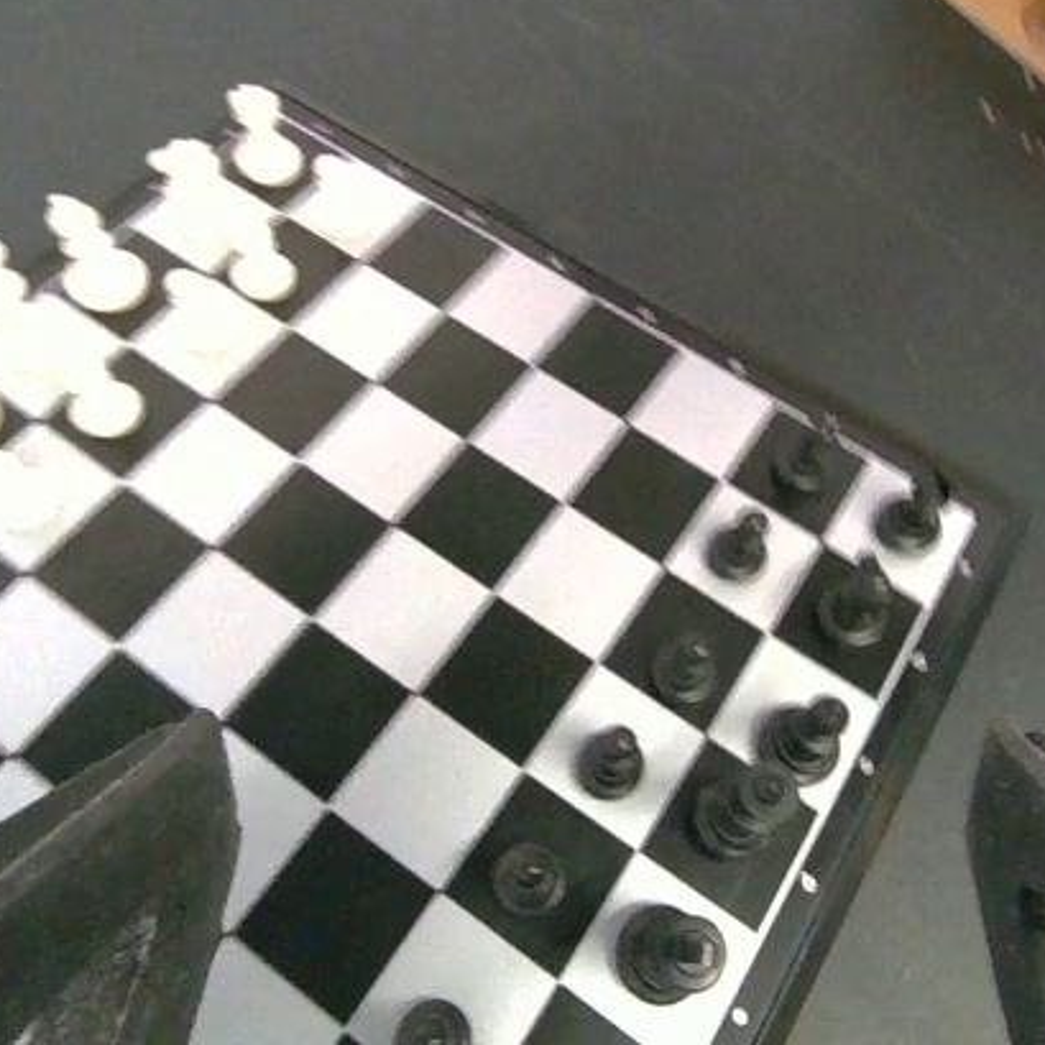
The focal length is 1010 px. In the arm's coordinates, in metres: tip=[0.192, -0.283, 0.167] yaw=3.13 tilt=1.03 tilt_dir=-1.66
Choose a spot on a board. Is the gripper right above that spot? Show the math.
Board: pixel (399, 532)
Where the gripper would land: (527, 951)
Gap right in the picture: about -0.038 m
Gap up in the picture: about 0.096 m
Picture right, in the arm's axes = (cos(yaw), sin(yaw)) = (cos(3.13), sin(3.13)) = (-1.000, 0.012)
Picture up, in the arm's axes = (-sin(yaw), cos(yaw)) = (-0.012, -1.000)
Move = gap right * picture right + gap up * picture up = -0.038 * (-1.000, 0.012) + 0.096 * (-0.012, -1.000) = (0.037, -0.096) m
New position = tip + move = (0.192, -0.283) + (0.037, -0.096) = (0.229, -0.379) m
Length of the move = sqrt(0.037^2 + (-0.096)^2) = 0.103 m
Lined up (within 0.02 m)? 0.103 >= 0.02, so no
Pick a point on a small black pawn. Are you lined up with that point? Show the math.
Small black pawn: pixel (739, 545)
Where the gripper would land: (527, 951)
Gap right in the picture: about 0.049 m
Gap up in the picture: about 0.094 m
Picture right, in the arm's axes = (cos(yaw), sin(yaw)) = (cos(3.13), sin(3.13)) = (-1.000, 0.012)
Picture up, in the arm's axes = (-sin(yaw), cos(yaw)) = (-0.012, -1.000)
Move = gap right * picture right + gap up * picture up = 0.049 * (-1.000, 0.012) + 0.094 * (-0.012, -1.000) = (-0.050, -0.093) m
New position = tip + move = (0.192, -0.283) + (-0.050, -0.093) = (0.142, -0.376) m
Length of the move = sqrt((-0.050)^2 + (-0.093)^2) = 0.106 m
Lined up (within 0.02 m)? 0.106 >= 0.02, so no
